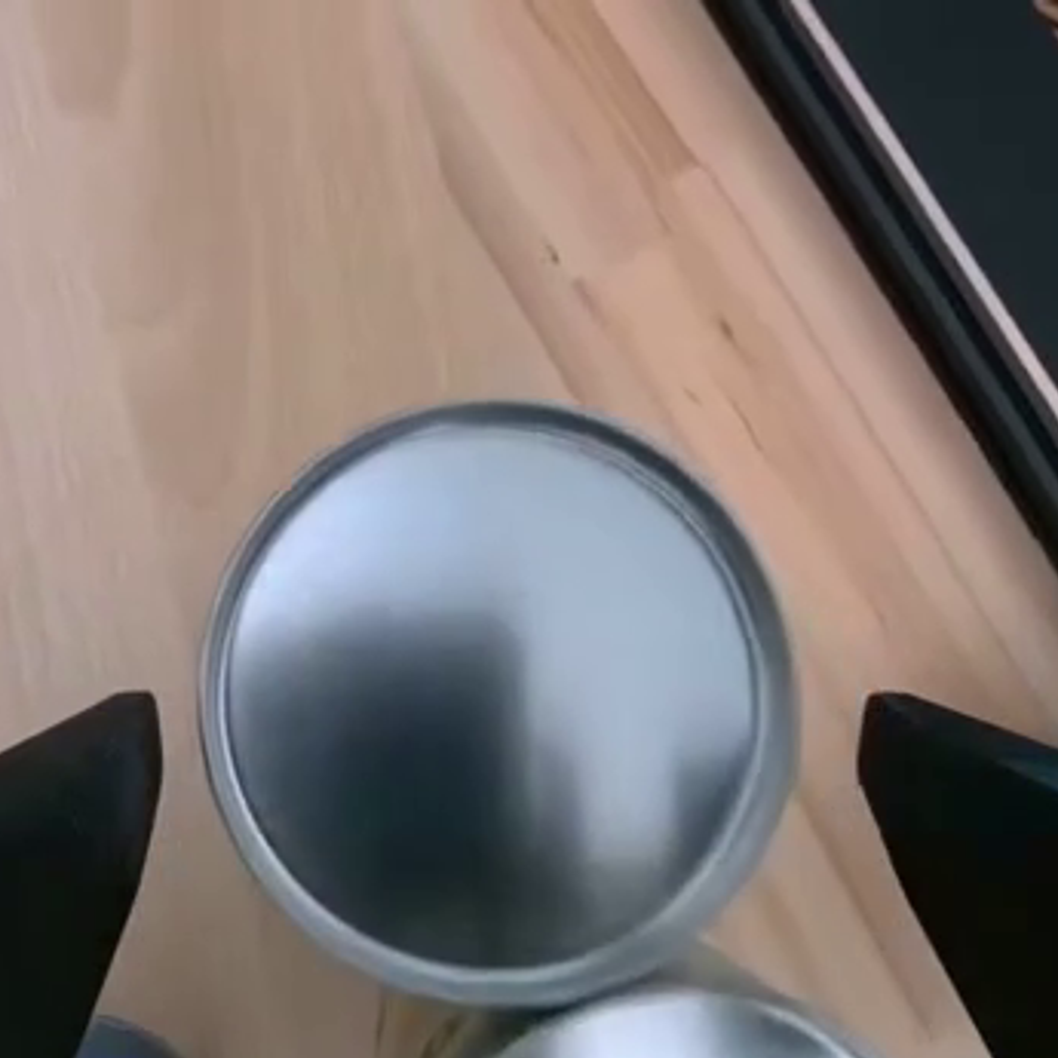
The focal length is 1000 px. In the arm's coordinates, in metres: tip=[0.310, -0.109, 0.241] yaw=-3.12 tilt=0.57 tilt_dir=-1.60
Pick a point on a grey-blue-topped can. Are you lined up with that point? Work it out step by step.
Grey-blue-topped can: pixel (495, 663)
Going straight down, the gripper lands at: (520, 728)
Offset right in the picture ≈ -0.003 m
Offset up in the picture ≈ 0.007 m
Picture right, in the arm's axes = (cos(yaw), sin(yaw)) = (cos(-3.12), sin(-3.12)) = (-1.000, -0.022)
Picture up, in the arm's axes = (-sin(yaw), cos(yaw)) = (0.022, -1.000)
Move = offset right × picture right + offset up × picture up = -0.003 × (-1.000, -0.022) + 0.007 × (0.022, -1.000) = (0.003, -0.007) m
Target = tip + move = (0.310, -0.109) + (0.003, -0.007) = (0.313, -0.116) m
Length of the move = √(0.003² + (-0.007)²) = 0.008 m
Lined up (within 0.02 m)? 0.008 < 0.02, so yes
